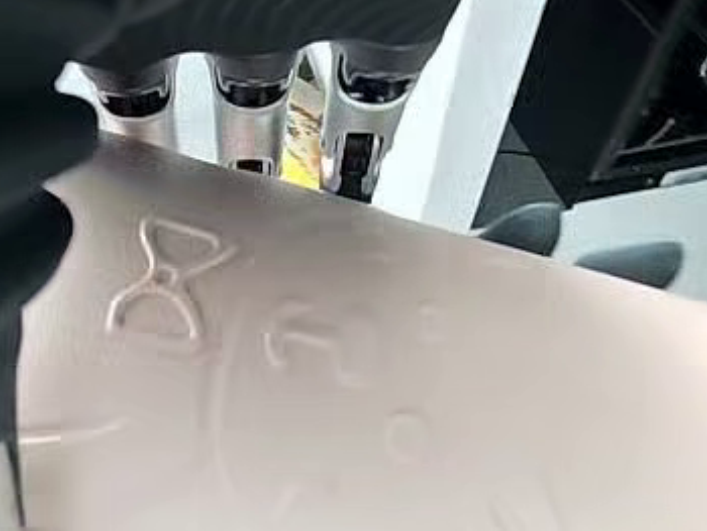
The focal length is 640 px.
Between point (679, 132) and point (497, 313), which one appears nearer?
point (497, 313)

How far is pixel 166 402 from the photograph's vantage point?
9.7 cm

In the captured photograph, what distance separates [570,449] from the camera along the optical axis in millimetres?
107

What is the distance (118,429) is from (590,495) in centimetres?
7.3

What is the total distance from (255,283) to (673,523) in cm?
7.3

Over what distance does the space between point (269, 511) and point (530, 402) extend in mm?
45

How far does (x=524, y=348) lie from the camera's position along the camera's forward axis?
0.113 m

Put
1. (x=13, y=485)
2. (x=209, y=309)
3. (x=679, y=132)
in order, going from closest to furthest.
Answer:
(x=13, y=485)
(x=209, y=309)
(x=679, y=132)

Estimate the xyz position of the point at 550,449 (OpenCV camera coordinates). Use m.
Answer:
(0.030, 0.029, 0.107)

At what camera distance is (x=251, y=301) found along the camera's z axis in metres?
0.106

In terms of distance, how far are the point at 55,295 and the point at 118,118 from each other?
0.037m

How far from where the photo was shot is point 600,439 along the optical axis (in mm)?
109

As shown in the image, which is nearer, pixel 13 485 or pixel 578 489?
pixel 13 485

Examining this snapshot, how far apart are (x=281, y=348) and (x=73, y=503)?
0.041m

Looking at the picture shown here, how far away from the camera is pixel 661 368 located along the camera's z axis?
11.7cm

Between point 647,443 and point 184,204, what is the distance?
84 mm

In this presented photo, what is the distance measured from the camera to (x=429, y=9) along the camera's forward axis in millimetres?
97

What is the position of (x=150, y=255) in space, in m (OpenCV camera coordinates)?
(-0.034, -0.002, 0.104)

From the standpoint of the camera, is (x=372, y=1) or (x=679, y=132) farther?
(x=679, y=132)

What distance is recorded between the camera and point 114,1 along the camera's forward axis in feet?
0.196

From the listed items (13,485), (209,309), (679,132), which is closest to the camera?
(13,485)

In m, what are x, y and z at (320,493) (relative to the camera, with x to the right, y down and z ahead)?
(-0.005, 0.035, 0.097)

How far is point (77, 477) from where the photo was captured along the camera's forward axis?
0.303 feet
